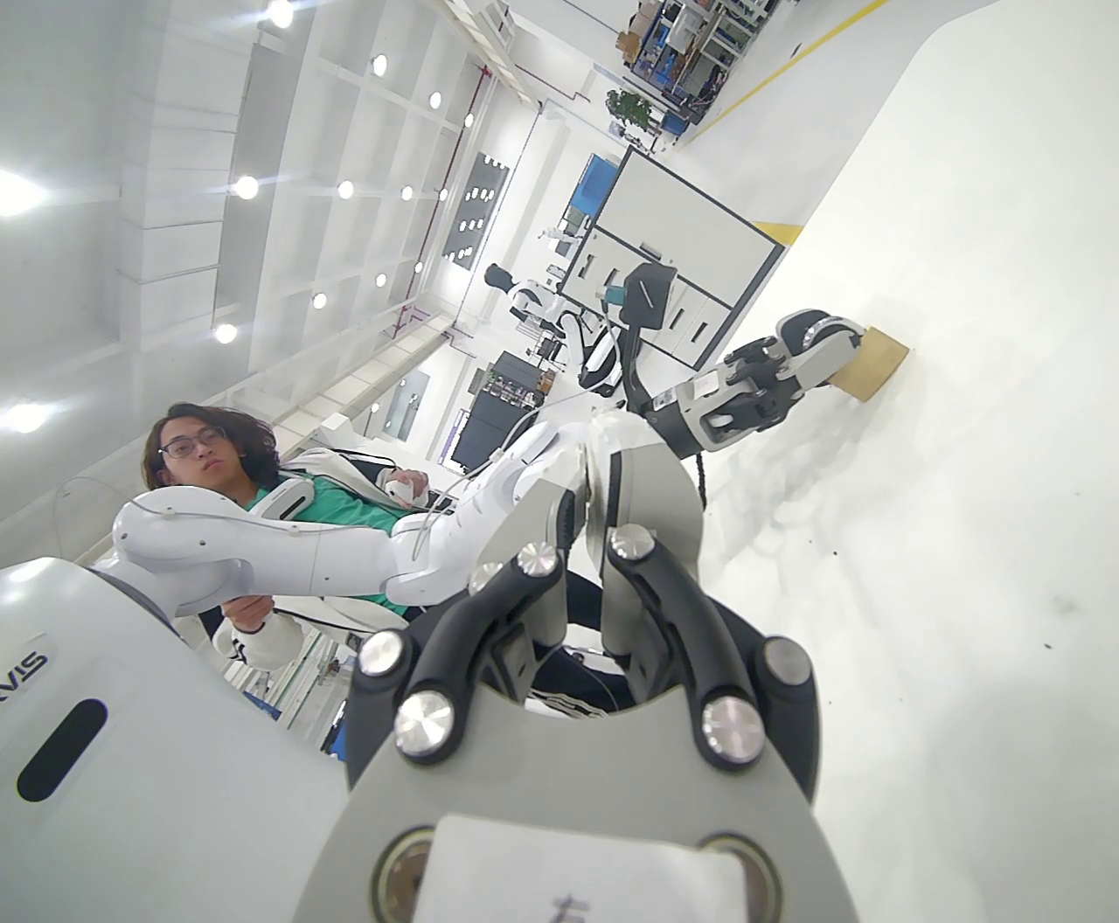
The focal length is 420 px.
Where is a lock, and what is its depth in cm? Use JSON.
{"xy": [877, 365], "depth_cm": 27.8}
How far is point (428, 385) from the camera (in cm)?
572.5
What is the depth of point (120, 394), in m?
3.215
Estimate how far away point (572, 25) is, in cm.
433.1
